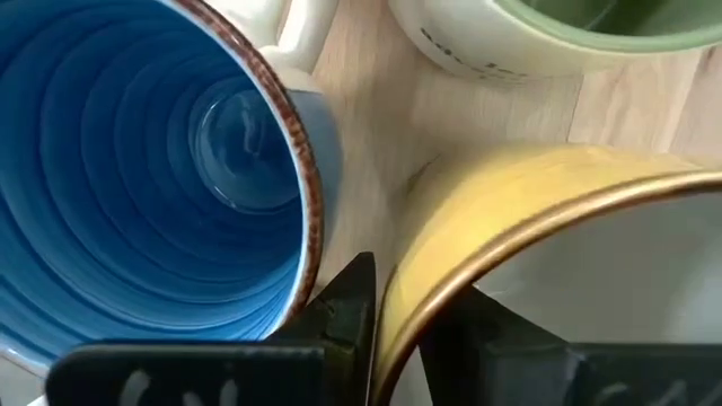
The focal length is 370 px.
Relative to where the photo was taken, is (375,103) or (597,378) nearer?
(597,378)

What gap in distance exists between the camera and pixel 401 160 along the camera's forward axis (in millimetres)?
163

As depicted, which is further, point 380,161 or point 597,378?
point 380,161

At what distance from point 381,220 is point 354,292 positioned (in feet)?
0.310

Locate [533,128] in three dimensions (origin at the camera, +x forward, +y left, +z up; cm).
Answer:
(19.2, -9.0, 4.1)

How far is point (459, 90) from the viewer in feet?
0.502

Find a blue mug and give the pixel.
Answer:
[169, 169]

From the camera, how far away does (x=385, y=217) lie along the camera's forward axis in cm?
17.1

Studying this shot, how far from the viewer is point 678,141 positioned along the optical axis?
0.629 feet

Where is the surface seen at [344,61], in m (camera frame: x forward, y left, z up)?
(0.154, 0.008, 0.061)

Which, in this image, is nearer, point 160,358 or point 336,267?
point 160,358

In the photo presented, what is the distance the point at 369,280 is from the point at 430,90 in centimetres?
9.9

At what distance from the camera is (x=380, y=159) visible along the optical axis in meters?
0.164

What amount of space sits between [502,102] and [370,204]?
0.072 meters

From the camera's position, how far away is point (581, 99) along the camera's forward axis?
0.625ft

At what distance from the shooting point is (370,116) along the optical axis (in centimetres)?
15.9

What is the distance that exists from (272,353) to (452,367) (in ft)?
0.156

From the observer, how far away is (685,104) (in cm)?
18.7
